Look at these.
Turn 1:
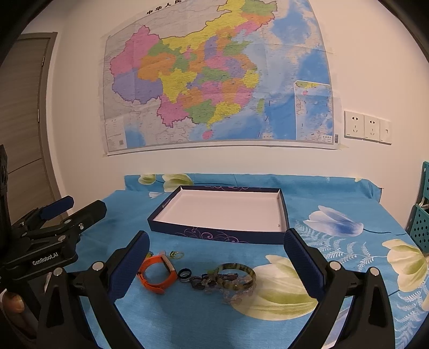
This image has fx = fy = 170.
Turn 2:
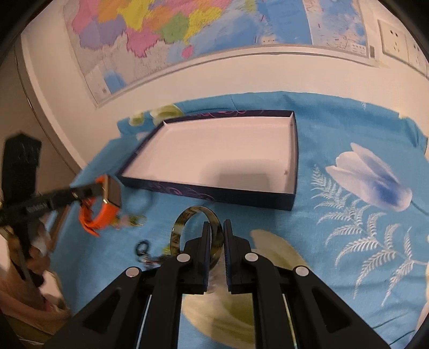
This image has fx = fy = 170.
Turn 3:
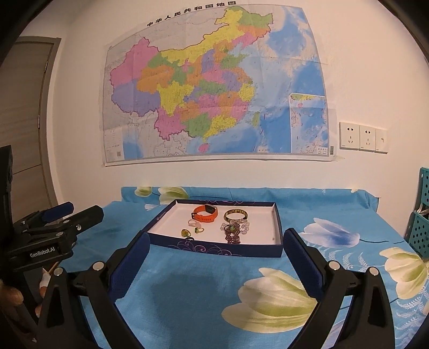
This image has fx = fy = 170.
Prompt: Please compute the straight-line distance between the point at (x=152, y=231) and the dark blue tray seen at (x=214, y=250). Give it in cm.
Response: 16.6cm

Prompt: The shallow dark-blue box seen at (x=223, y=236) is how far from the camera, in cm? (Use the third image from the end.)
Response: 30.1cm

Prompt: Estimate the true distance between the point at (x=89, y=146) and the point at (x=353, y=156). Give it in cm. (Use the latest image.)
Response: 115.6cm

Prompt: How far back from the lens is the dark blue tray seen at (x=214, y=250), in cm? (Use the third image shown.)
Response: 29.5cm

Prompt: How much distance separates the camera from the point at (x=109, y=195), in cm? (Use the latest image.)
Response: 69.7cm

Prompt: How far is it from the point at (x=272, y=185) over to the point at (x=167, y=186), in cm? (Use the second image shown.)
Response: 14.1cm

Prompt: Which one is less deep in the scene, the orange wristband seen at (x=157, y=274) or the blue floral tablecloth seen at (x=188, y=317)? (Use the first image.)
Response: the blue floral tablecloth

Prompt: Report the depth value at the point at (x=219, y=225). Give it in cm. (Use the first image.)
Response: 35.5cm

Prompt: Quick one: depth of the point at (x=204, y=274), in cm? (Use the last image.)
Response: 25.0cm

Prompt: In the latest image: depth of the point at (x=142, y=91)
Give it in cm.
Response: 50.9cm

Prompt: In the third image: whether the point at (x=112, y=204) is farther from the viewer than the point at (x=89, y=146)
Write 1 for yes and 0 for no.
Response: 0

